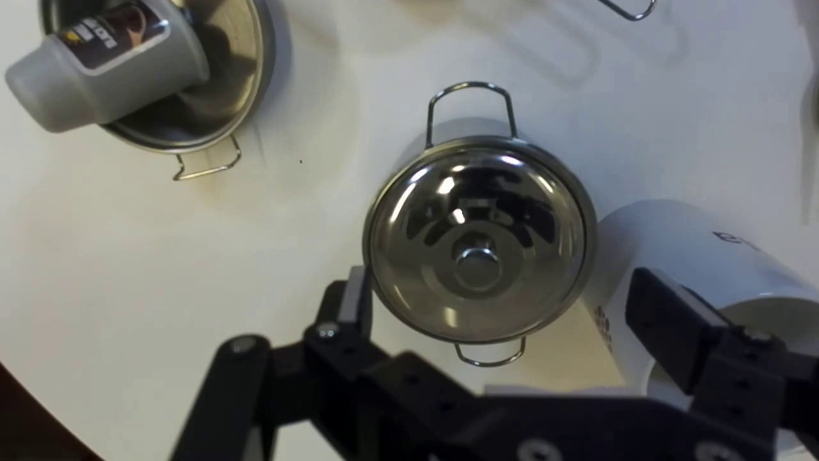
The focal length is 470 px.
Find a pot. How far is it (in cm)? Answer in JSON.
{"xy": [482, 225], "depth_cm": 17.9}
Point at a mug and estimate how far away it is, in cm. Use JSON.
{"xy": [658, 234], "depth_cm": 22.2}
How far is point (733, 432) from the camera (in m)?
0.078
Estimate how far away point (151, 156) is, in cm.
26.7
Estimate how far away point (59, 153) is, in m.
0.271
